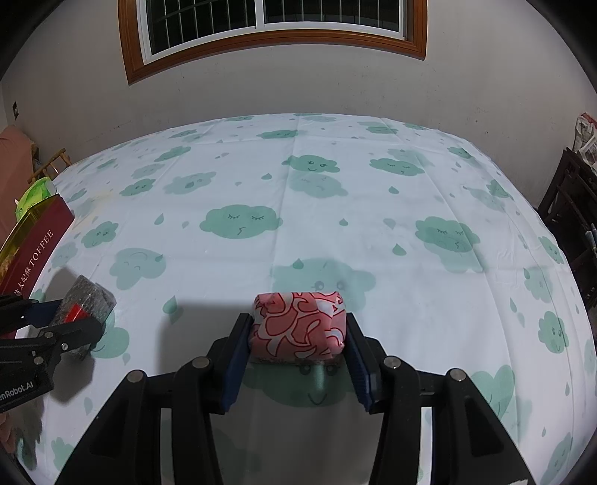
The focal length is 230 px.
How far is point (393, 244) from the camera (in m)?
0.165
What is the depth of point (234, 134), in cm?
33.8
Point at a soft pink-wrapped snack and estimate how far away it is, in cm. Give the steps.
Position in the image: (295, 327)
Endpoints: (252, 327), (345, 326)
Apparent span = √((345 − 252)² + (327 − 326)²) = 93 px
Physical span ≈ 4.3 cm
Distance from the camera = focal length × physical span ÷ apparent span = 230 × 4.3 ÷ 93 = 10.6 cm
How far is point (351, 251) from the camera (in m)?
0.162
